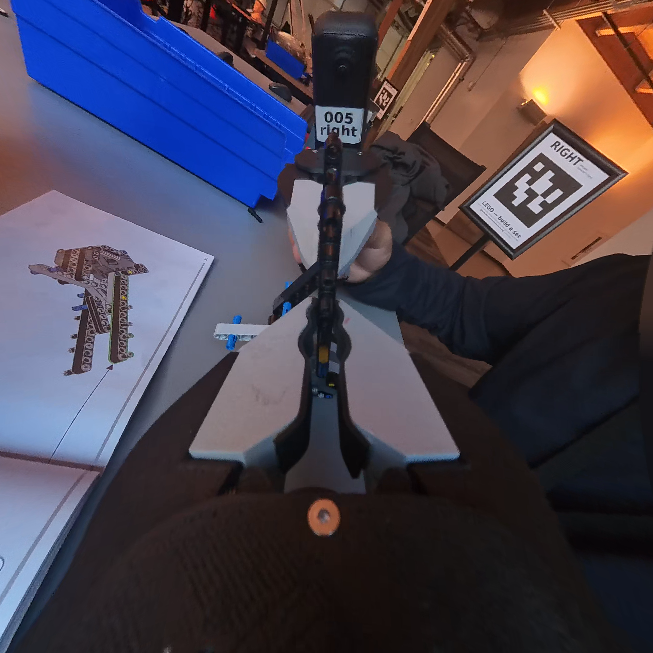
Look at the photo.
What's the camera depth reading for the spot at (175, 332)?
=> Looks like 19.5 centimetres.
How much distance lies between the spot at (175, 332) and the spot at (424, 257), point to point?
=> Close to 389.9 centimetres.
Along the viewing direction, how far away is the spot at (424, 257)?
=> The spot at (424, 257) sits about 369.9 centimetres away.
